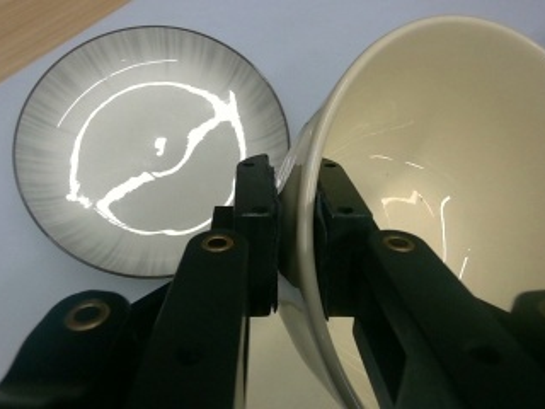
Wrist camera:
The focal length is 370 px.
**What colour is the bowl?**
The bowl is cream.

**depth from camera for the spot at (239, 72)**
27.4 cm

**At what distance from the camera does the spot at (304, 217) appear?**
8.7 cm

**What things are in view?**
A plate, a bowl and black gripper fingers.

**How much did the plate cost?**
I can't tell the plate's price from the photo.

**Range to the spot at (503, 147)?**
15.6 cm

